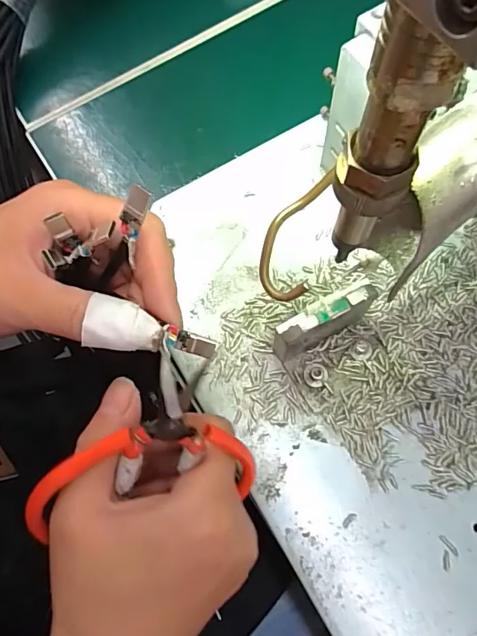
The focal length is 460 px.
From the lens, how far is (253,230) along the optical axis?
271mm

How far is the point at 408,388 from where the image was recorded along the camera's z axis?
0.774ft

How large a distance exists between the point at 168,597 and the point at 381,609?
0.328 feet

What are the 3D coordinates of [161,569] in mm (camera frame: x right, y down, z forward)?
(-28, 93, 170)

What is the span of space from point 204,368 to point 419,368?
0.367 feet

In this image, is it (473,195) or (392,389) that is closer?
(473,195)

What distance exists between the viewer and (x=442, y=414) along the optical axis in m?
0.232

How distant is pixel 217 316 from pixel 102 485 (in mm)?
111

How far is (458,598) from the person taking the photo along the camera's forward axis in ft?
0.681

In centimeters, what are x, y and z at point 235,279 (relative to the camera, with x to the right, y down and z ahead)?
(-0.2, -2.2, 26.1)

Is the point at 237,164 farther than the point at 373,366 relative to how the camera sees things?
Yes

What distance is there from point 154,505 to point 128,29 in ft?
1.242

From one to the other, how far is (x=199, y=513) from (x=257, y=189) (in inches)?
7.28

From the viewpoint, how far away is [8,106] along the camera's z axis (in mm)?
327

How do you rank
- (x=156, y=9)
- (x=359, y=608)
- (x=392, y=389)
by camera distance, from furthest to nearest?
(x=156, y=9)
(x=392, y=389)
(x=359, y=608)

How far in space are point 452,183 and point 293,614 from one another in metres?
0.402

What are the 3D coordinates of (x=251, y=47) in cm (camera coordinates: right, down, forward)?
(0.9, -19.8, 33.7)

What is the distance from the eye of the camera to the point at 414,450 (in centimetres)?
22.8

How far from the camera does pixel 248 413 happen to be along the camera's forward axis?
23.7 cm

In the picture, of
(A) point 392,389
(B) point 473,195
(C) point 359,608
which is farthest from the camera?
(A) point 392,389

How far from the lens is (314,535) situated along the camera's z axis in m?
0.218

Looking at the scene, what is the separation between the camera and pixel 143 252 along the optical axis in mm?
173

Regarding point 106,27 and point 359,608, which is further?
point 106,27
